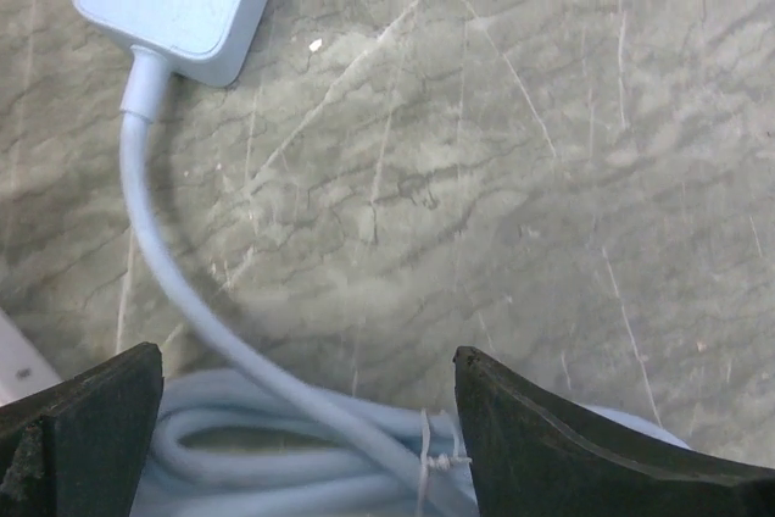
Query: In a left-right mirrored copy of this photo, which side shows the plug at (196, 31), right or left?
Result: Right.
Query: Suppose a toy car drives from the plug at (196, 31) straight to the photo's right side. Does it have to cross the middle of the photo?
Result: Yes.
